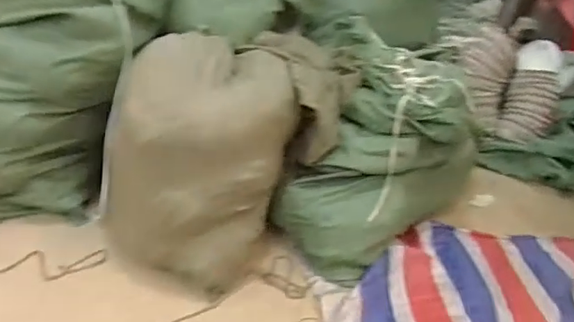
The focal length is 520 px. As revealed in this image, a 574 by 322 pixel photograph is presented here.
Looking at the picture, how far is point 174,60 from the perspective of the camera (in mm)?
1047

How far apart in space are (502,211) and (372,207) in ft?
1.870

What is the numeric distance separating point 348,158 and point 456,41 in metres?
1.248

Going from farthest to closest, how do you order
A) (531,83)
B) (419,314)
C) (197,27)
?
(531,83)
(197,27)
(419,314)

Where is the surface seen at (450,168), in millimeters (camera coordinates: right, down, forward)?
(448, 22, 1429)

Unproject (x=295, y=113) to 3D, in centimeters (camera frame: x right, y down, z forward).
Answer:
(2.0, -10.9, 119.6)

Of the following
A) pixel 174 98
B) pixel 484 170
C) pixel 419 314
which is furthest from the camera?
pixel 484 170

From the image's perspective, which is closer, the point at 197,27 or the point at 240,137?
the point at 240,137

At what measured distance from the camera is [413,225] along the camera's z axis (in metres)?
1.396

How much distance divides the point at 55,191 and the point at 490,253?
1.136m

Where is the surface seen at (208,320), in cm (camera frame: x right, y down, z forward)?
(-17.1, 35.1, 114.3)

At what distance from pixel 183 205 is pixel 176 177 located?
6.5 cm

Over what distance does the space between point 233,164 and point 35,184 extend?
0.534 m

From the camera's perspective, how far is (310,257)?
1277mm

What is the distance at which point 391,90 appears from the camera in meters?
1.259

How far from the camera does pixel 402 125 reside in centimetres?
123.3

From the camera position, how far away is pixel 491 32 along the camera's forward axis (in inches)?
82.60

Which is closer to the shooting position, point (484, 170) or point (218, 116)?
point (218, 116)

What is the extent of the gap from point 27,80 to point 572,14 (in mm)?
2463

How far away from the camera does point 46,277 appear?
3.909 ft

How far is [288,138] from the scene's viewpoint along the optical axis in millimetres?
1221

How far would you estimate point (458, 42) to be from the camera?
222.7 cm

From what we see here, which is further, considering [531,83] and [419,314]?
[531,83]
